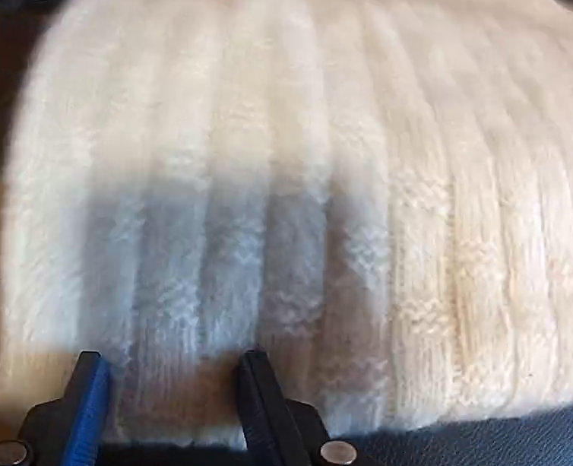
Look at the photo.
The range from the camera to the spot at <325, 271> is 12 centimeters.
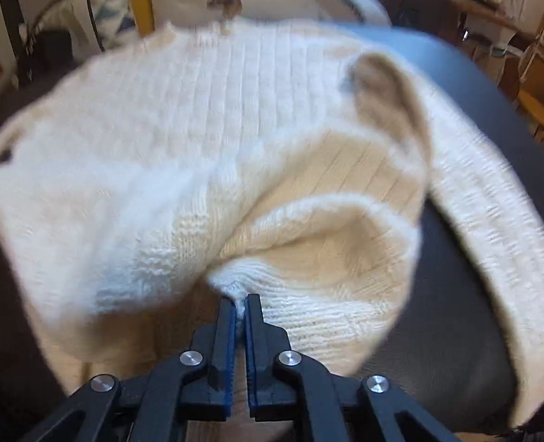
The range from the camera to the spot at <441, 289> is 16 centimeters.
